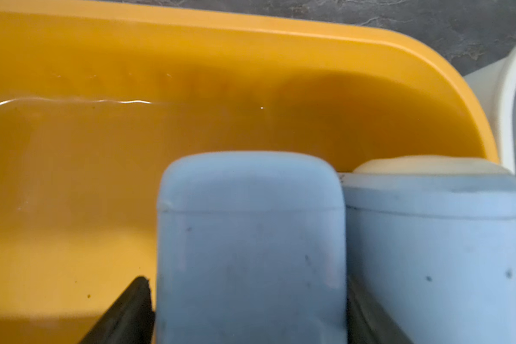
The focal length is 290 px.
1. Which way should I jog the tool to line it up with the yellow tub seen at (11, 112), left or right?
Left.
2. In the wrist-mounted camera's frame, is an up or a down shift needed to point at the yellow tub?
Up.
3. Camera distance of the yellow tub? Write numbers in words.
Fourteen centimetres.
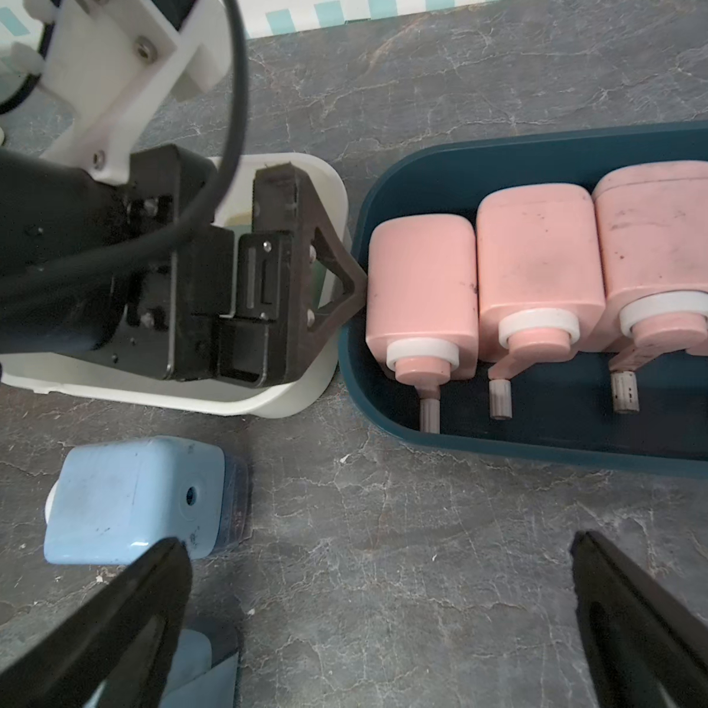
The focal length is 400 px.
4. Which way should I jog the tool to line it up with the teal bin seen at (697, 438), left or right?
Right.
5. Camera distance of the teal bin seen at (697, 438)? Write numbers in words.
Twenty-one centimetres.
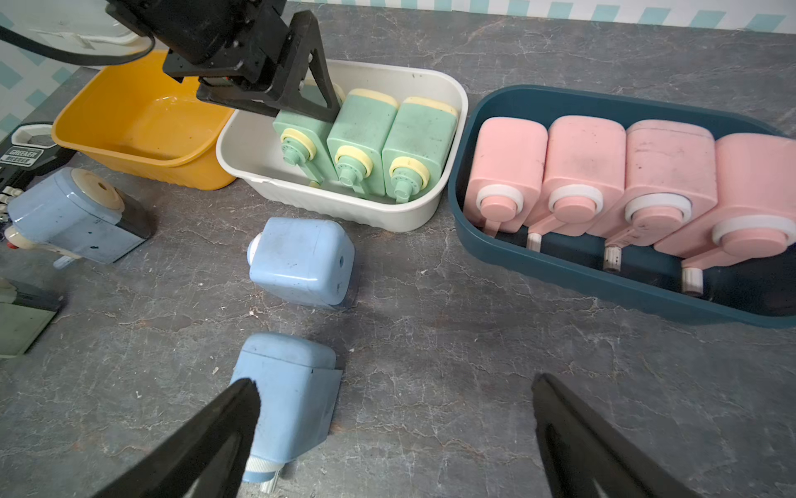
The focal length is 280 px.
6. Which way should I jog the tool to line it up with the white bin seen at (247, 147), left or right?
Left.
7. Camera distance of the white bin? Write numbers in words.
Thirty-three centimetres.
